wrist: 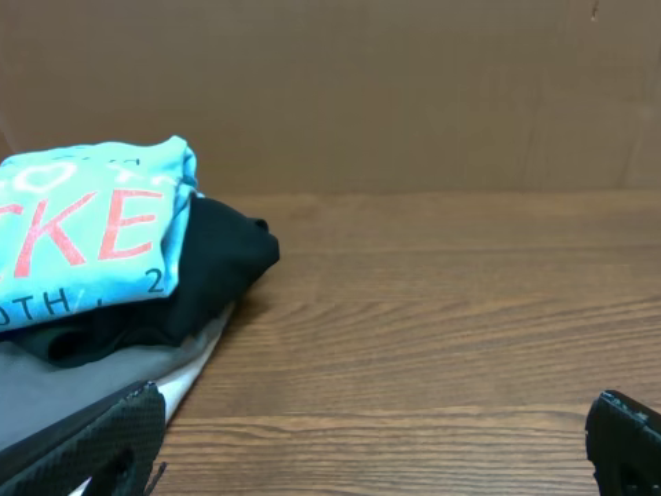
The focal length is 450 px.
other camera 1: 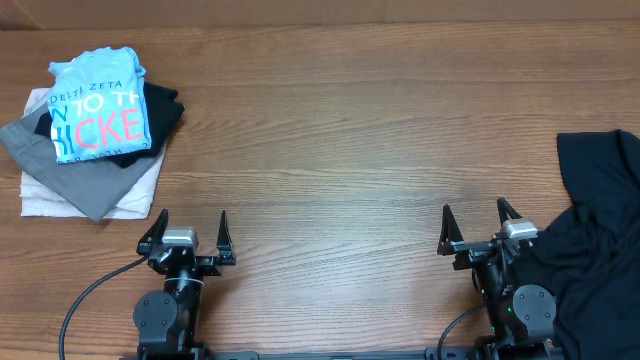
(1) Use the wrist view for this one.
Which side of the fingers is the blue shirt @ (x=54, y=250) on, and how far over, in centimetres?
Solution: 19.1 cm left.
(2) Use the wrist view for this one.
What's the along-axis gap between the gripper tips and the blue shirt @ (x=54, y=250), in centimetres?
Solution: About 16.2 cm.
